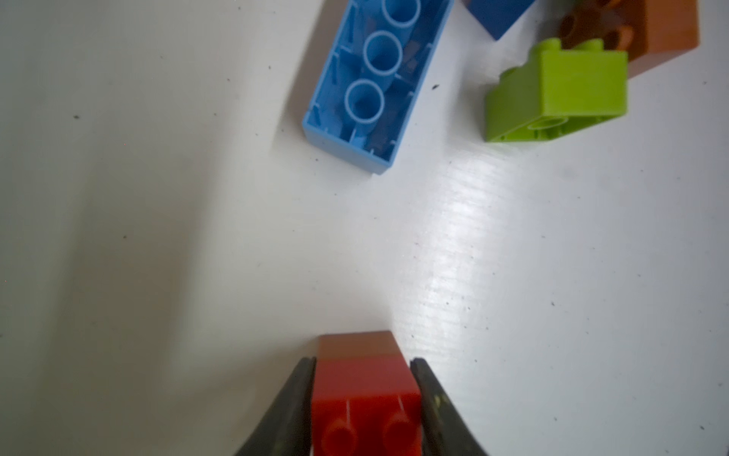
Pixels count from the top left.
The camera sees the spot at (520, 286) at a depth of 11.6 cm.
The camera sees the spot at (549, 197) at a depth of 11.4 cm.
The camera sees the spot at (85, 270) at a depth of 9.6 cm.
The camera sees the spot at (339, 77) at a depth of 9.7 cm.
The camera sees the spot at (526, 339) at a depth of 11.8 cm.
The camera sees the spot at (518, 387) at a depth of 11.9 cm.
